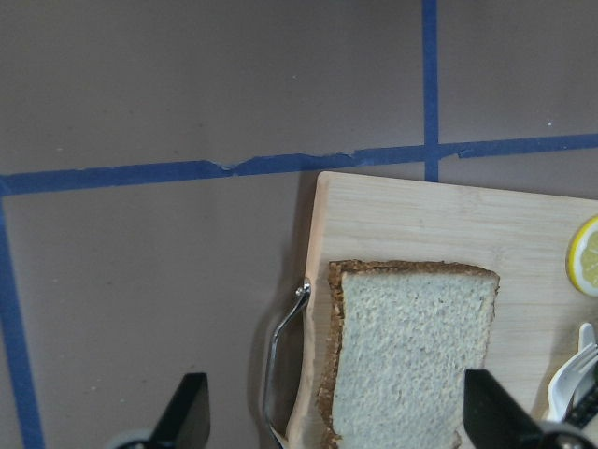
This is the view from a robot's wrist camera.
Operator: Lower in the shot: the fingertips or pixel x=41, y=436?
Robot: Pixel x=41, y=436
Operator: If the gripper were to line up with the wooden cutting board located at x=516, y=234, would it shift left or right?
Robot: Right
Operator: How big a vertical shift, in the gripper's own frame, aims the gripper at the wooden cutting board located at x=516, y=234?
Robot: Up: 3.9 centimetres
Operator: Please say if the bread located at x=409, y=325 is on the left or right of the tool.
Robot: Right
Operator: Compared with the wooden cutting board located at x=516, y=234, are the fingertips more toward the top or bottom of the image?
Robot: Bottom
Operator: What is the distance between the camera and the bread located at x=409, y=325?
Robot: ~24.8 centimetres
